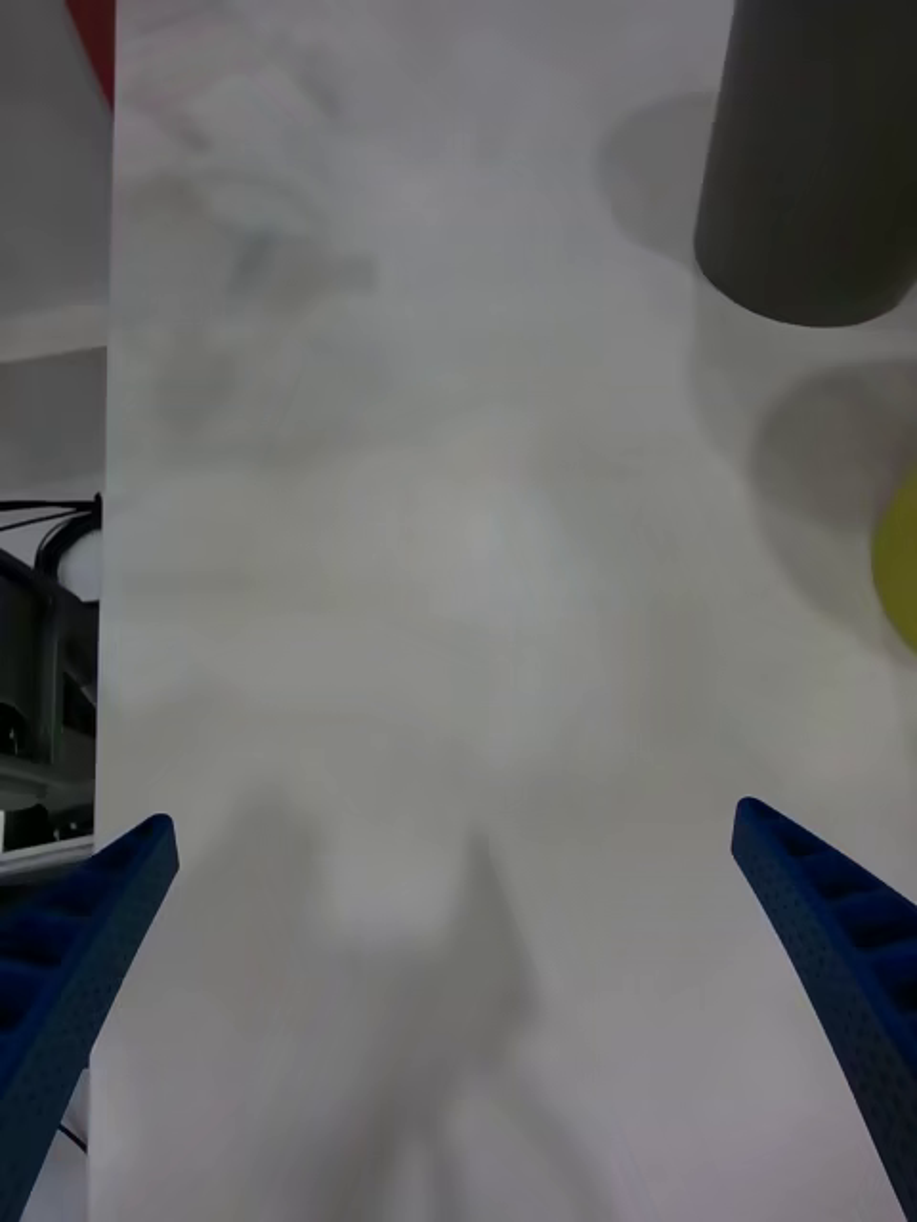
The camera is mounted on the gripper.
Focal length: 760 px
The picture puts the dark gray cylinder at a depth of 43.0 centimetres.
